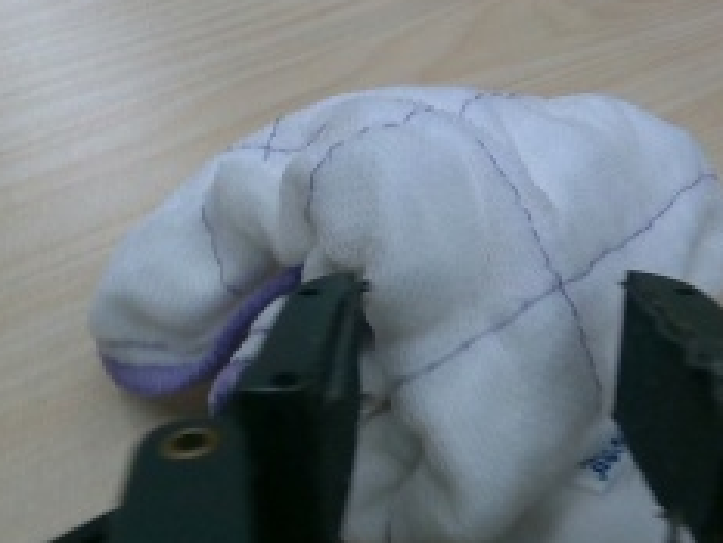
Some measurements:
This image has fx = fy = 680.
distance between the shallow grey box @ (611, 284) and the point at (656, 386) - no shallow grey box in this image
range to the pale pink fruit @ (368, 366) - not in the image
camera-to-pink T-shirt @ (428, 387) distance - not in this picture
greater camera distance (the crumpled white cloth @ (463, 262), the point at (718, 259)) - the point at (718, 259)
